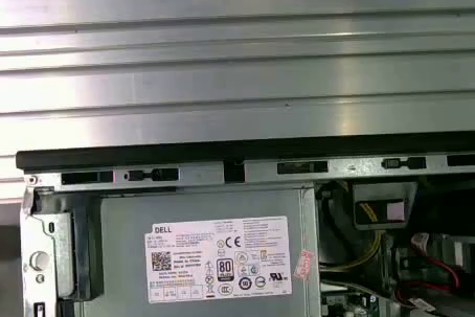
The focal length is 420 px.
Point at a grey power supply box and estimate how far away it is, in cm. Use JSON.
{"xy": [199, 261], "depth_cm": 22.3}
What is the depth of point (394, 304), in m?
0.37
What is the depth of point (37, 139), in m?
0.38
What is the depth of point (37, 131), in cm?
38.1
